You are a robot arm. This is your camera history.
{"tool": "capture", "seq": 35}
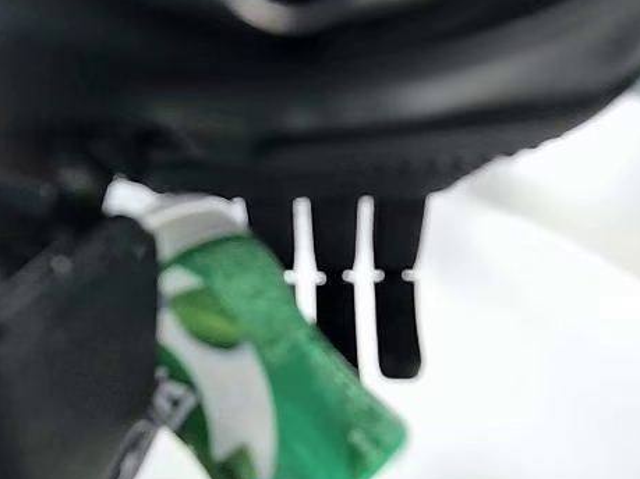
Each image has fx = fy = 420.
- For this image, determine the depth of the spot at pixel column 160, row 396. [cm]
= 8.7
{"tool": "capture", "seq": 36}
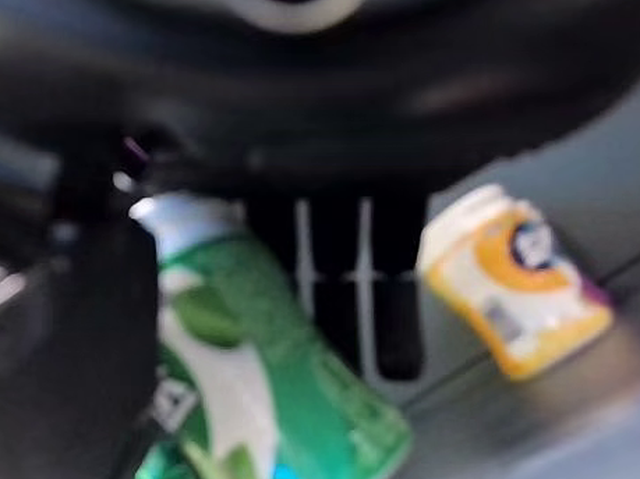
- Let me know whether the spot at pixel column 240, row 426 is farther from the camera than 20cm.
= No.
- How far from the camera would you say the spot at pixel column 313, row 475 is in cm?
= 8.1
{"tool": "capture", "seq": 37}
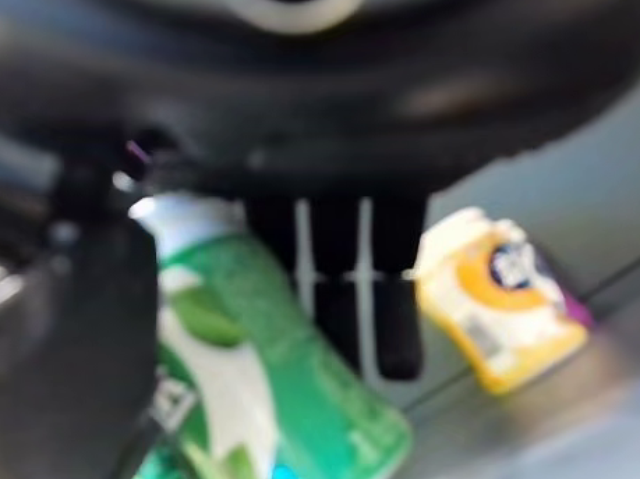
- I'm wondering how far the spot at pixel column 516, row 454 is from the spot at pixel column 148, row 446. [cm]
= 8.1
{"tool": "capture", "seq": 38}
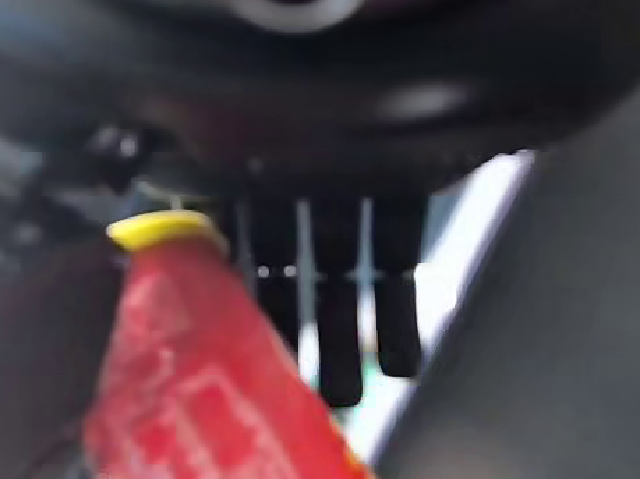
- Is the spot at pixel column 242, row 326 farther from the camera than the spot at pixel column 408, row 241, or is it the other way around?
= spot at pixel column 408, row 241
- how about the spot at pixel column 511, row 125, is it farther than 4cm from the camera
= Yes.
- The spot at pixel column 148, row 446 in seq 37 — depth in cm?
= 7.8
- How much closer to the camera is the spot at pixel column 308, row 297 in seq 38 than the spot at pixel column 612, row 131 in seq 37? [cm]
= 14.0
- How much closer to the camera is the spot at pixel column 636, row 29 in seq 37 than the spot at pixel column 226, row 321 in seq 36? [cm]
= 3.6
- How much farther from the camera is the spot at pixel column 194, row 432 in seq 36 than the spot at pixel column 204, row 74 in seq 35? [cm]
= 3.0
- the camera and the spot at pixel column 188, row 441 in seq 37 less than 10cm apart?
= Yes.
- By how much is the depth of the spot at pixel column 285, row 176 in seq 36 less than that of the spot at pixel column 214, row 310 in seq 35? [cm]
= 2.1
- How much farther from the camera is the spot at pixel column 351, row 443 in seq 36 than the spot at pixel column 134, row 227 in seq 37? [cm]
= 2.6
